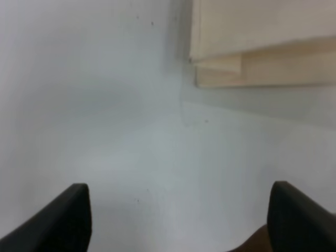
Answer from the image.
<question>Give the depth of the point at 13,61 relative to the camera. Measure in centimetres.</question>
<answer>41.4</answer>
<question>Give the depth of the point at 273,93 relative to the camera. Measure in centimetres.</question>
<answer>39.2</answer>
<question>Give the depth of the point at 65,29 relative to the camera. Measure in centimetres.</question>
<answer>43.4</answer>
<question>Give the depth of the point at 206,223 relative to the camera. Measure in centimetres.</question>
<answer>33.1</answer>
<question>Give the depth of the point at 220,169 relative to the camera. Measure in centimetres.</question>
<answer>35.4</answer>
